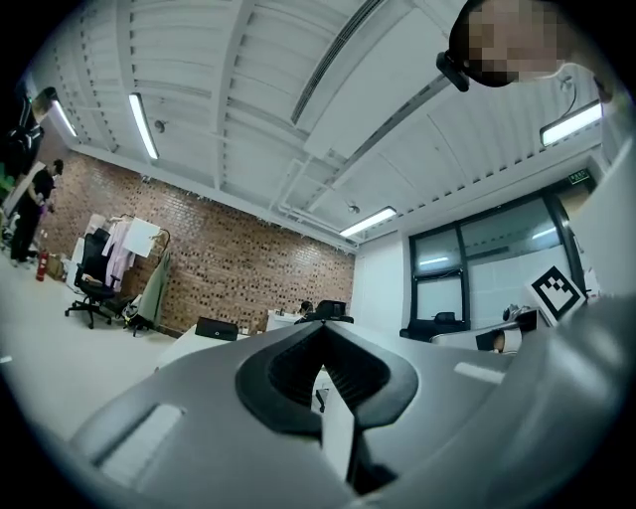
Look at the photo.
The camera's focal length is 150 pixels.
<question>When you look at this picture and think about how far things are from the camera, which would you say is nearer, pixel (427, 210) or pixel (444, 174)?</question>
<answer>pixel (444, 174)</answer>
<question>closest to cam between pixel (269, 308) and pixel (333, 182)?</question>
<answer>pixel (333, 182)</answer>
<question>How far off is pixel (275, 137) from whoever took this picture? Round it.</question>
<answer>around 1.6 meters</answer>
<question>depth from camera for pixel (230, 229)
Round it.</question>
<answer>around 2.4 meters</answer>
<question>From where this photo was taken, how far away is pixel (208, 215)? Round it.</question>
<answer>around 2.2 meters</answer>
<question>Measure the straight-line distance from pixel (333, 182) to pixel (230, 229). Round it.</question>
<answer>around 1.9 meters</answer>
